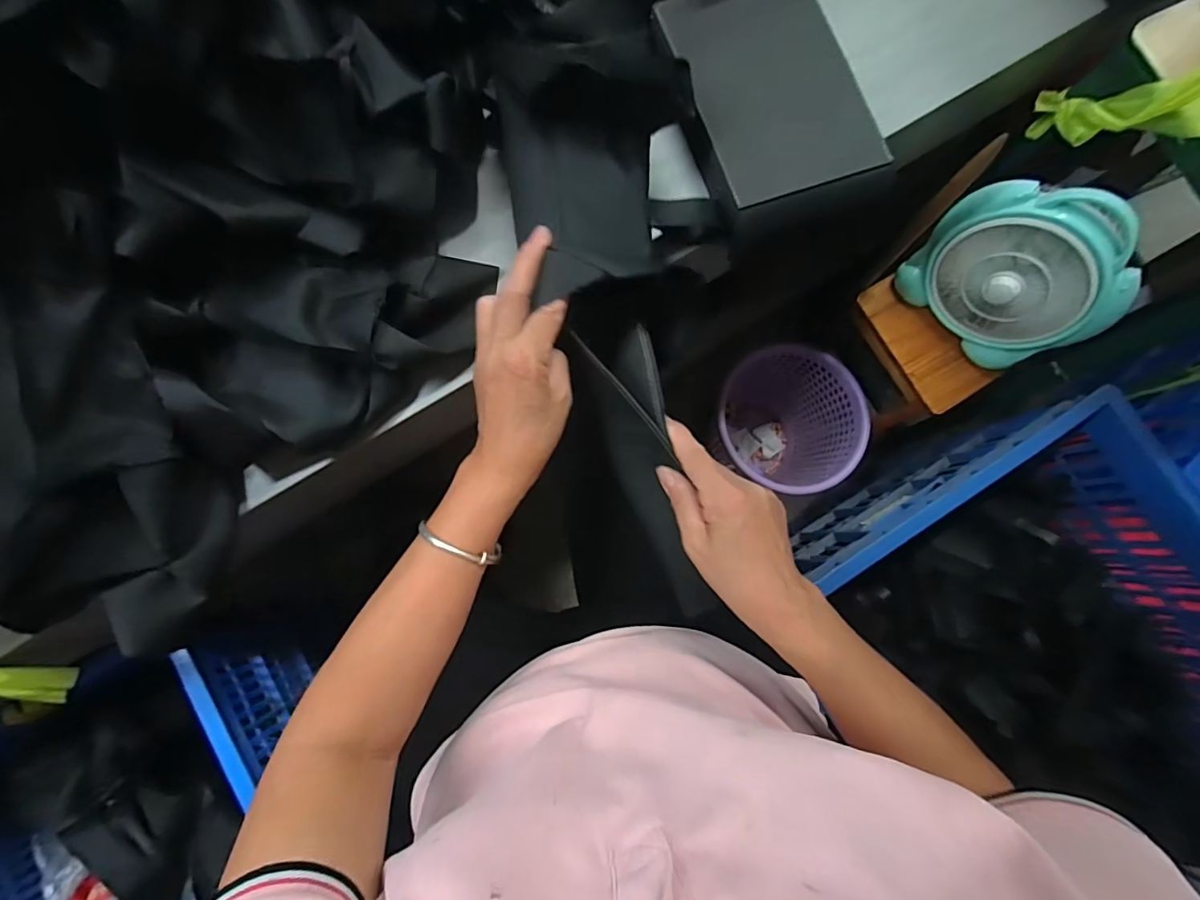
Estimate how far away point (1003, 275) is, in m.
0.66
